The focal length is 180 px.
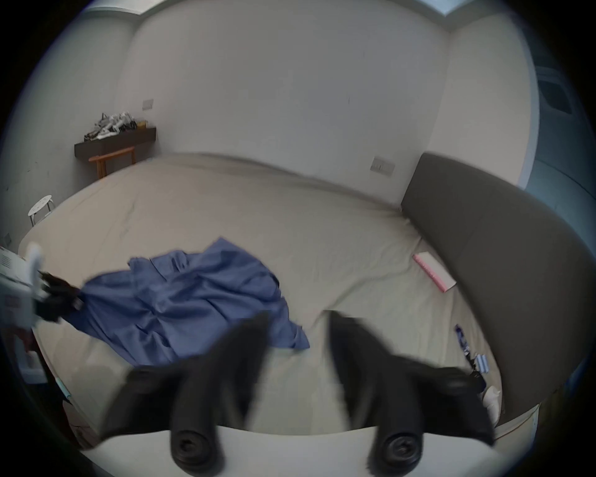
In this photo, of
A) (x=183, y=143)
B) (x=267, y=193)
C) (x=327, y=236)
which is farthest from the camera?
(x=183, y=143)

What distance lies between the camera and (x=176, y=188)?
660 mm

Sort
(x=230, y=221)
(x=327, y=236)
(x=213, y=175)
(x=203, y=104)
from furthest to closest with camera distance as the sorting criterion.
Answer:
(x=203, y=104) > (x=213, y=175) > (x=327, y=236) > (x=230, y=221)

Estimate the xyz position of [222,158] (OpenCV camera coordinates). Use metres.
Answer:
(-0.585, -0.620, 1.187)

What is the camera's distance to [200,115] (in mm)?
1038

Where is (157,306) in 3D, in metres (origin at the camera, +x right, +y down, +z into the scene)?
(-0.227, 0.109, 0.211)

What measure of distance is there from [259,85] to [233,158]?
59.3 centimetres

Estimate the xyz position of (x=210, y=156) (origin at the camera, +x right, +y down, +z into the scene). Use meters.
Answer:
(-0.700, -0.664, 1.205)

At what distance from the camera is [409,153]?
3.402 feet

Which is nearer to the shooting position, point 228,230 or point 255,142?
point 228,230

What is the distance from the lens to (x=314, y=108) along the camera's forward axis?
38.60 inches

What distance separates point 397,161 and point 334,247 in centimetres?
100.5

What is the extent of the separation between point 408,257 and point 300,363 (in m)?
0.607

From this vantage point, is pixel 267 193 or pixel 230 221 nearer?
pixel 230 221

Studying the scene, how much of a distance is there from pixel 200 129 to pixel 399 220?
161.8 cm

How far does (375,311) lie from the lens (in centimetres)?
38.0

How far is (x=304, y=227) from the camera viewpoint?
0.623 meters

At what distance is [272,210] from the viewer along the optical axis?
26.54 inches

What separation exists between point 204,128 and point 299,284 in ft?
4.666

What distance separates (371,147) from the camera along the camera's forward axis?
1.075 meters

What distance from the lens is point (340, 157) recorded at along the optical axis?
114.9 centimetres

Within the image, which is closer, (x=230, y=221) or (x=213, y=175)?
(x=230, y=221)

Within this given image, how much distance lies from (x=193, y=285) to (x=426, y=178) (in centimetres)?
130.0
